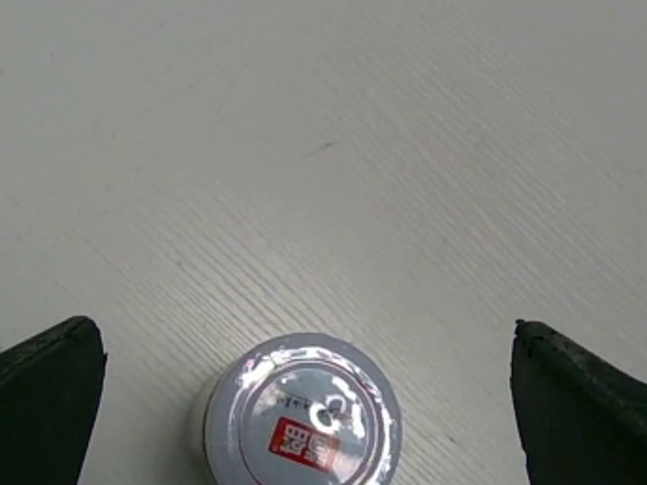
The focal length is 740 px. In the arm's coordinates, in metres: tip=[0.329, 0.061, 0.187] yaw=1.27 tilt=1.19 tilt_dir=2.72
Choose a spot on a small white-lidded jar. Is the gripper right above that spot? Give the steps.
Small white-lidded jar: at (303, 435)
Where the gripper would land: (233, 381)
Error right in the picture ≈ 0.022 m
Error up in the picture ≈ -0.015 m
Picture right, in the arm's axes = (cos(yaw), sin(yaw)) = (cos(1.27), sin(1.27)) = (0.296, 0.955)
Picture up, in the arm's axes = (-sin(yaw), cos(yaw)) = (-0.955, 0.296)
Move = error right × picture right + error up × picture up = 0.022 × (0.296, 0.955) + (-0.015) × (-0.955, 0.296) = (0.021, 0.017) m
New position = tip + move = (0.329, 0.061) + (0.021, 0.017) = (0.350, 0.078) m
Distance to move = √(0.021² + 0.017²) = 0.027 m
Lined up (within 0.02 m)? 0.027 ≥ 0.02, so no
